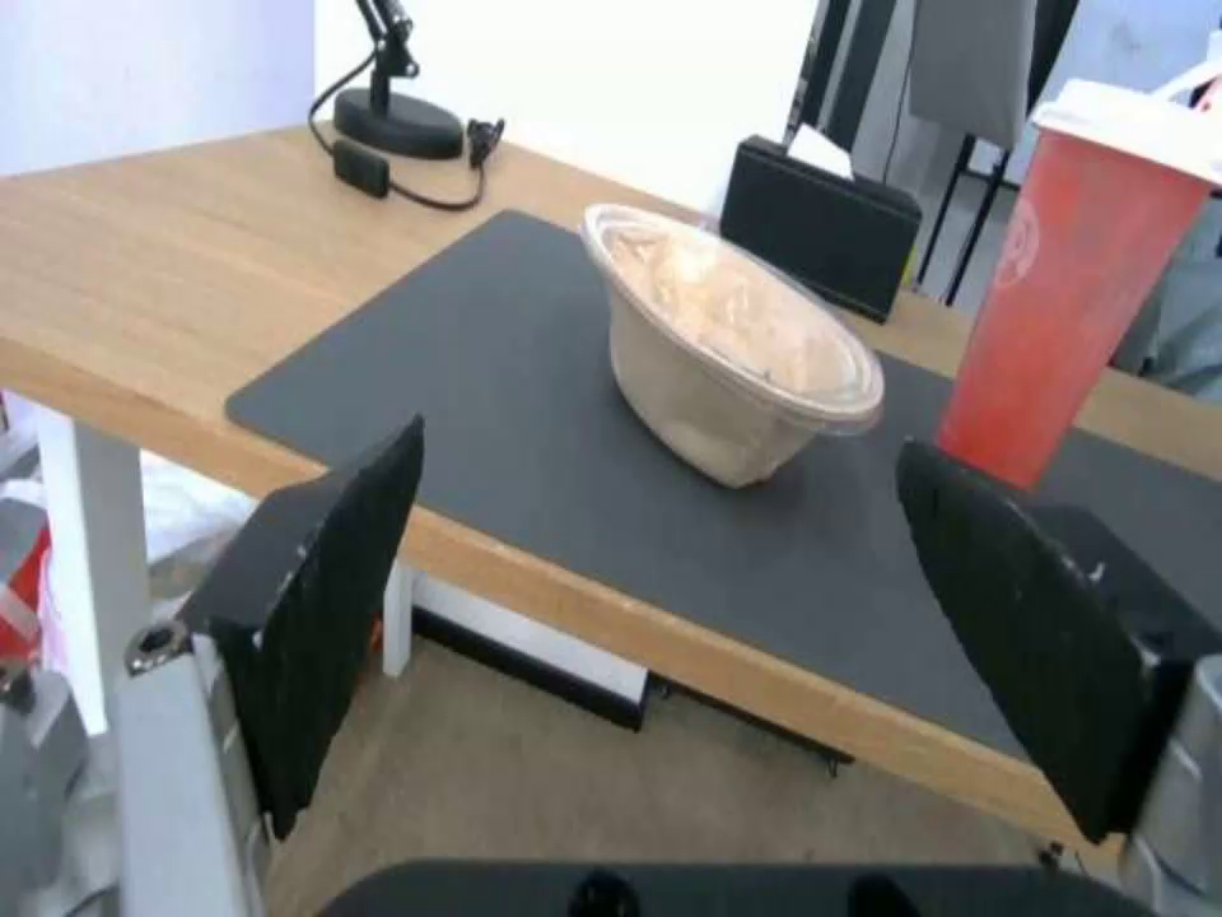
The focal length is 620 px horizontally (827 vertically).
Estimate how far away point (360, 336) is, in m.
0.353
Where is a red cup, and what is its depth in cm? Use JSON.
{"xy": [1101, 218], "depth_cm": 29.4}
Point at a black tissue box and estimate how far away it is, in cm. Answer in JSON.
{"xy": [838, 233], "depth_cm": 65.0}
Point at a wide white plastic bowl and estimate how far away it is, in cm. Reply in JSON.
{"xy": [702, 390], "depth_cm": 30.1}
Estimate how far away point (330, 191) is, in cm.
51.4
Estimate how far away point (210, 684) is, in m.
0.073
